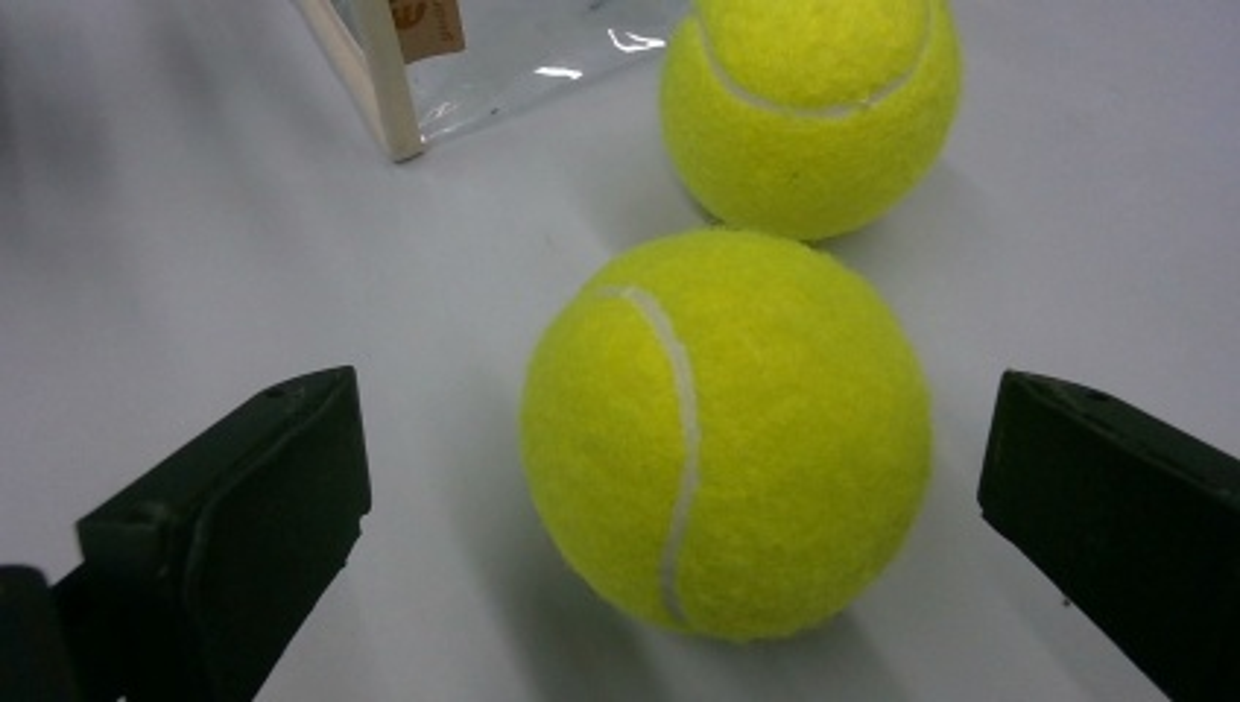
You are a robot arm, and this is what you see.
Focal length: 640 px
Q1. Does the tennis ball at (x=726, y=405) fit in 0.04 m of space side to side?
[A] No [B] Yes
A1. A

